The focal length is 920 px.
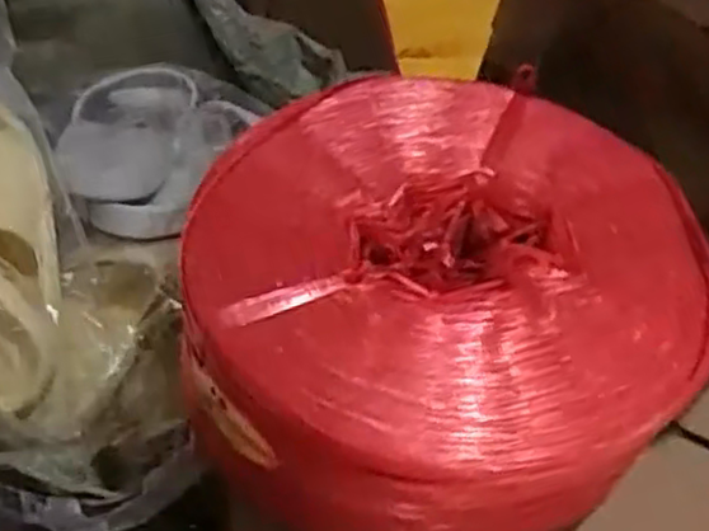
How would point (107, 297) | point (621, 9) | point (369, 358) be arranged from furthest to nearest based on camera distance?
point (621, 9) > point (107, 297) > point (369, 358)

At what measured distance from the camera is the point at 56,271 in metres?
0.648

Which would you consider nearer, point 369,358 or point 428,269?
point 369,358

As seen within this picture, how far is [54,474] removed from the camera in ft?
1.665

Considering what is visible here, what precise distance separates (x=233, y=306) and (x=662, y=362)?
0.713 feet

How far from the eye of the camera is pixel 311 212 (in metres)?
0.502

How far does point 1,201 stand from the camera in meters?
0.611

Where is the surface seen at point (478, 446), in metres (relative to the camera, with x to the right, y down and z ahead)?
(0.057, 0.084, 0.434)

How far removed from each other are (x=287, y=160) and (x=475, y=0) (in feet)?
1.812

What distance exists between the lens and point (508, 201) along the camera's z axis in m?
0.539

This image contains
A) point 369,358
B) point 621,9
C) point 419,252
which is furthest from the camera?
point 621,9

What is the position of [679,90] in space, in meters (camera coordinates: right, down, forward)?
(0.326, -0.176, 0.955)

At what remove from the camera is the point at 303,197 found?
20.05 inches

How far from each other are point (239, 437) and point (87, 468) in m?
0.111

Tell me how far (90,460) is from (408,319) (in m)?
0.213

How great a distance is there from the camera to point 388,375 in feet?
1.488

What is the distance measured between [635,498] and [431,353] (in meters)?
0.215

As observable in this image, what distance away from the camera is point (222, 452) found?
51.4 cm

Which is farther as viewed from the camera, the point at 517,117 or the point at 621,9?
the point at 621,9

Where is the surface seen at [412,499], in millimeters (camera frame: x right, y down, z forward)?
(28, 117, 465)

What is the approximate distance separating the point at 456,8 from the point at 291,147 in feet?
1.761

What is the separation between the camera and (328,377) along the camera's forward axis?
0.446m
